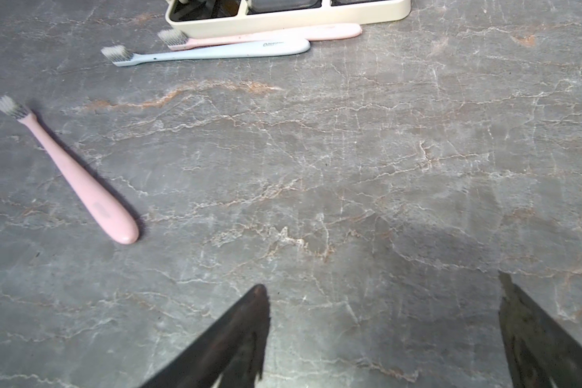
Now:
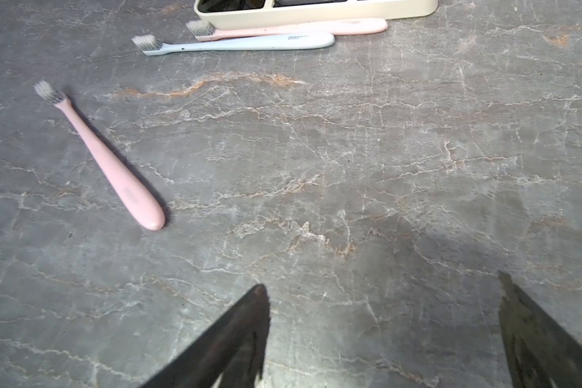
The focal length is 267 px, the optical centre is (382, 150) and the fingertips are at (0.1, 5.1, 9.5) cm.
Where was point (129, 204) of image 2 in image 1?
[100, 219]
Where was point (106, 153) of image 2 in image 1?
[75, 168]
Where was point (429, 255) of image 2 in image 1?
[406, 252]
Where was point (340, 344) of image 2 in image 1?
[320, 346]
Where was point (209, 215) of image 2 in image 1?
[185, 225]
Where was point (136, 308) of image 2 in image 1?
[110, 325]
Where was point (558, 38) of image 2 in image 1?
[525, 38]
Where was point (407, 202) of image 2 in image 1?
[384, 202]
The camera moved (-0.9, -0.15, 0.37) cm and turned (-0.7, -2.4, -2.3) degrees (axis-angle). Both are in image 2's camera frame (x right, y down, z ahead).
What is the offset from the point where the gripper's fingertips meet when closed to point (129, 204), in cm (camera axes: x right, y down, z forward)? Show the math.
Match in image 1: (100, 219)
Lens distortion: small
Corrected for the turn = (100, 219) rotated by (0.7, 2.4, 2.3) degrees = (121, 202)
Parallax in x = 121 - 129 = -8 px, too small to triangulate
Depth by eye ≈ 18.9 cm
Right of the camera ≈ -18.0 cm
Down from the camera ≈ 3.6 cm
From the fingertips = (right, down, depth) - fingertips = (-18.0, 3.6, 18.9) - (0.1, 5.1, 9.5) = (-18.1, -1.5, 9.4) cm
Between the fingers? no
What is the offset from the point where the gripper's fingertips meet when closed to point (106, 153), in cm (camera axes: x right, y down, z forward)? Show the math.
Match in image 1: (75, 168)
Lens distortion: small
Corrected for the turn = (75, 168) rotated by (0.7, 2.4, 2.3) degrees = (100, 152)
Parallax in x = 100 - 106 = -6 px, too small to triangulate
Depth by eye ≈ 20.8 cm
Right of the camera = (x - centre x) · depth / focal length = (106 - 382) · 20.8 / 267 = -21.5 cm
Down from the camera = (y - centre y) · depth / focal length = (153 - 150) · 20.8 / 267 = 0.2 cm
From the fingertips = (right, down, depth) - fingertips = (-21.5, 0.2, 20.8) - (0.1, 5.1, 9.5) = (-21.6, -4.9, 11.3) cm
Between the fingers? no
